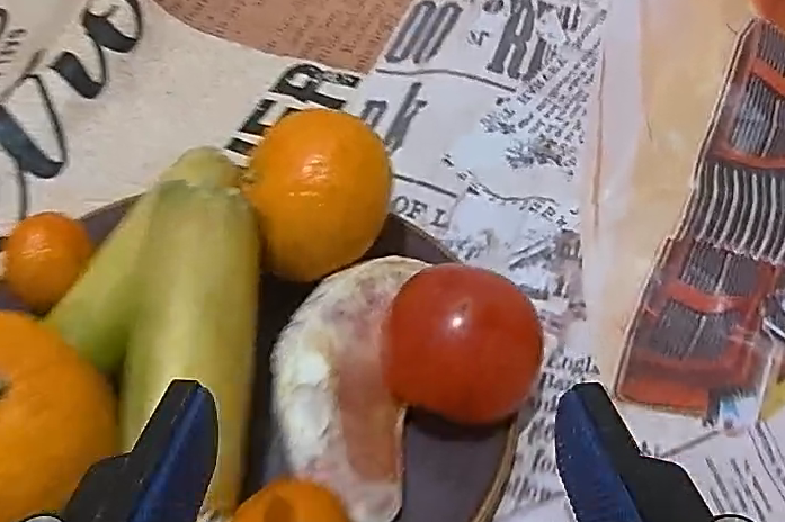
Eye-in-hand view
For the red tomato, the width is 4.8 centimetres.
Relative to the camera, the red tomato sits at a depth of 19.2 centimetres.
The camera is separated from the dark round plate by 18.8 centimetres.
